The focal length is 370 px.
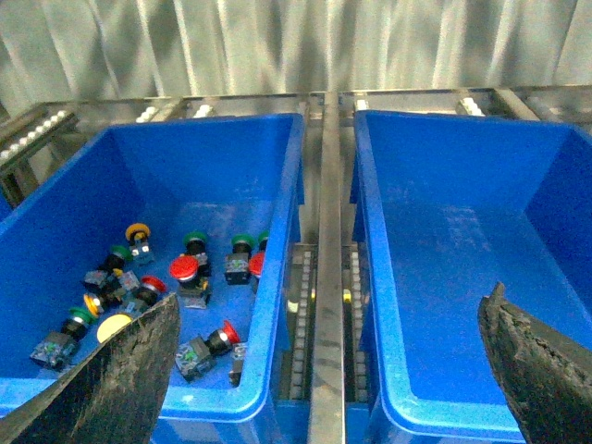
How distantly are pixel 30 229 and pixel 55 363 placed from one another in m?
0.170

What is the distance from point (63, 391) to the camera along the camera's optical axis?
66 mm

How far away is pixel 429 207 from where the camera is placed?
703mm

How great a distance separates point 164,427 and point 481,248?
540mm

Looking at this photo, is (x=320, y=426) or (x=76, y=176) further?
(x=76, y=176)

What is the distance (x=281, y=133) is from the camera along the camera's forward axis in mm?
646

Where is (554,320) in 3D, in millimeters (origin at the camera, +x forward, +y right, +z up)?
(496, 351, -128)

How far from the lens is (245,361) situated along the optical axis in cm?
27.1

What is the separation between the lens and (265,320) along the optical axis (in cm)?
29.7

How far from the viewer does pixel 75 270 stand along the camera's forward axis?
1.751 feet

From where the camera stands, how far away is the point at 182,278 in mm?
485

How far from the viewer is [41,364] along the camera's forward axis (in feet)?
1.508

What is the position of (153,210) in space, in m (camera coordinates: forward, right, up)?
(0.725, -0.283, 0.032)

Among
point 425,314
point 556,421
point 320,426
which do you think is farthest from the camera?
point 425,314

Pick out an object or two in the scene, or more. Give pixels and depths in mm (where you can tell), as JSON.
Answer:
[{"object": "steel rail", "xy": [328, 278], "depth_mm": 516}, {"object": "button crate", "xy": [269, 306], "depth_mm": 309}, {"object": "corrugated metal wall", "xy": [296, 47]}]

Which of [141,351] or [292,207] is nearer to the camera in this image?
[141,351]

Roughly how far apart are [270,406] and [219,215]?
0.453 m

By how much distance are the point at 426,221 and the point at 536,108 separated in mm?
491
